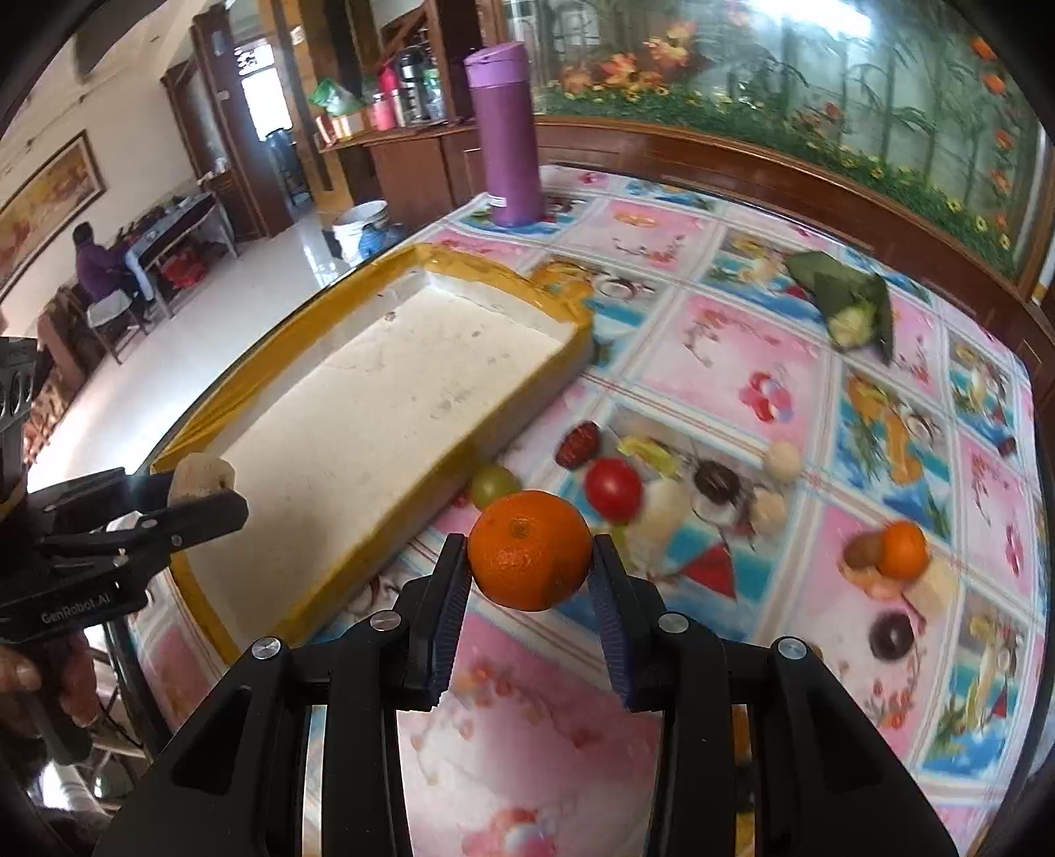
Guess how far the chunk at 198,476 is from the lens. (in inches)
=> The chunk at 198,476 sits about 5.5 inches away.
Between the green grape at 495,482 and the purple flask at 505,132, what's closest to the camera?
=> Looks like the green grape.
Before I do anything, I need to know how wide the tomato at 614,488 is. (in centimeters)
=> Around 3.4 centimeters across.
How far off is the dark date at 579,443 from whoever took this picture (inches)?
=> 8.5 inches from the camera.
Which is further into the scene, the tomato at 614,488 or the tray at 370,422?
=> That's the tray.
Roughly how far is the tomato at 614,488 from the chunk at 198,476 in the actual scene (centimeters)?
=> Roughly 19.6 centimeters.
